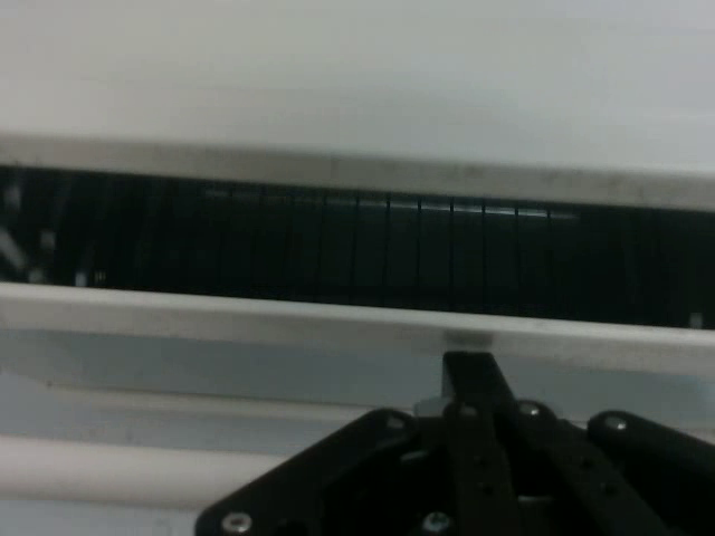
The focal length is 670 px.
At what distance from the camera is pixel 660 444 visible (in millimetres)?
127

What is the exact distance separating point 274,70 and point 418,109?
0.042m

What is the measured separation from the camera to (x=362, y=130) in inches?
7.12

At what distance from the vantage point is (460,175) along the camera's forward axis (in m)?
0.178

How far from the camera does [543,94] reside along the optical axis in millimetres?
186

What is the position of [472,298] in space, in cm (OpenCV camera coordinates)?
(8.0, 2.2, 47.2)

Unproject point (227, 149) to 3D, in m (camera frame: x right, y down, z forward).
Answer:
(-0.035, -0.031, 0.179)

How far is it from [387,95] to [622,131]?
0.207 ft

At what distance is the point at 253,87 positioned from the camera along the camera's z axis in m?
0.188

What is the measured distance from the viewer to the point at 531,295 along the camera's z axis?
47.1 centimetres

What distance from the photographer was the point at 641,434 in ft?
0.426

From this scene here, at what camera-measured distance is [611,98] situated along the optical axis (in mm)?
184

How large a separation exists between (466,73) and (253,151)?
0.208ft

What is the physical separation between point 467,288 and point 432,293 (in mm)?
25

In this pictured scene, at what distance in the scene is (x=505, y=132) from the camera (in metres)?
0.180

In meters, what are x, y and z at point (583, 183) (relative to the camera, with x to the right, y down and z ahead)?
(0.059, -0.022, 0.177)

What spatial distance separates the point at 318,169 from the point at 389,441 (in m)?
0.083

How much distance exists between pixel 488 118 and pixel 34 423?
39.7 centimetres
